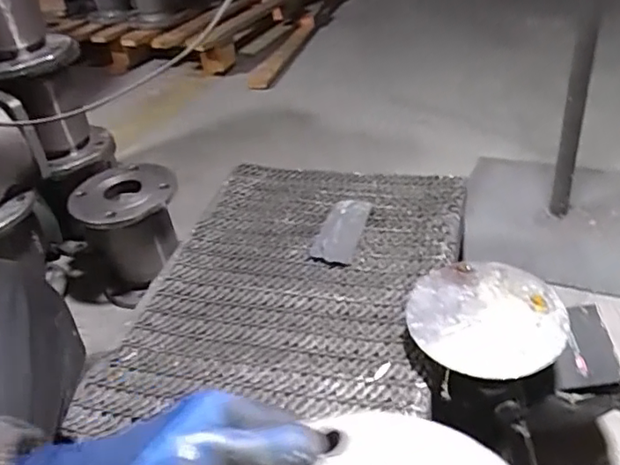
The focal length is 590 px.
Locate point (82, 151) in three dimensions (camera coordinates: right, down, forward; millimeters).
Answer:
(-415, -149, 1094)

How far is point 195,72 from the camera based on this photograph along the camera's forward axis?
5.850 ft

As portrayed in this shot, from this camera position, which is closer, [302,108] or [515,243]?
[515,243]

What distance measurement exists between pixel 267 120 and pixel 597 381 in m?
1.02

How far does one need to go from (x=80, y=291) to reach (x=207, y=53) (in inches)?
32.75

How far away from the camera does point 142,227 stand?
0.97m

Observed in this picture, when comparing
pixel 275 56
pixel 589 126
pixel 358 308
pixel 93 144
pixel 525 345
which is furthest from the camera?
pixel 275 56

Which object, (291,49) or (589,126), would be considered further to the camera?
(291,49)

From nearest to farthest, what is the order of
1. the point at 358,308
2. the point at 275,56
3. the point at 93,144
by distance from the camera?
the point at 358,308 → the point at 93,144 → the point at 275,56

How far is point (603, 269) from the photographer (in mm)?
978

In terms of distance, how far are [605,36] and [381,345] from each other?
3.534ft

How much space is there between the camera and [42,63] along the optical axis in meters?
0.88

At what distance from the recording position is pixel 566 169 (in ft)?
3.34

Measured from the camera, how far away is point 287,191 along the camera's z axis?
924mm

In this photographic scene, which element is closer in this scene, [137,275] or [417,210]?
[417,210]

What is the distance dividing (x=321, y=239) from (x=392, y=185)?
17.1 cm

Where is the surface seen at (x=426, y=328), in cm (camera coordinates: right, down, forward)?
(12.5, 10.3, 62.2)

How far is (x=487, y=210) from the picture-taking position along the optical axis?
1111mm

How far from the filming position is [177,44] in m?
1.73

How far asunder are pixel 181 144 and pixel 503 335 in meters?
1.05

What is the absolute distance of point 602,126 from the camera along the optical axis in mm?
1447

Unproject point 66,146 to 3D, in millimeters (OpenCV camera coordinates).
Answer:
(-437, -154, 1078)

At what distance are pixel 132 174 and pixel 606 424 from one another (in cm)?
82.3
